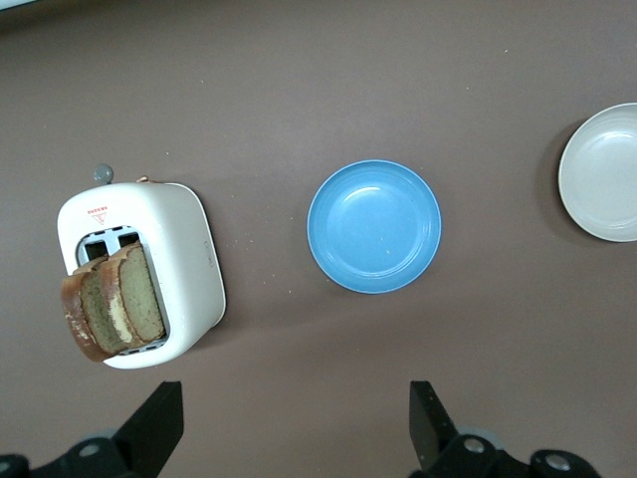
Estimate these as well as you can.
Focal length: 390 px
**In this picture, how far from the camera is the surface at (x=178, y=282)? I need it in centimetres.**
The camera is 45.8 cm from the surface at (x=178, y=282).

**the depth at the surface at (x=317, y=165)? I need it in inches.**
I'd say 23.2 in.

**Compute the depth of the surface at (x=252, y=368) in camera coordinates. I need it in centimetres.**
Approximately 62.8 cm.

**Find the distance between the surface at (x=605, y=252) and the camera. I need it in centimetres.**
Its depth is about 59.0 cm.

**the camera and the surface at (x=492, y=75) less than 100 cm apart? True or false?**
true

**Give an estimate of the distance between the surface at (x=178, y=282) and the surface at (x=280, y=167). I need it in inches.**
Estimated: 9.2 in.

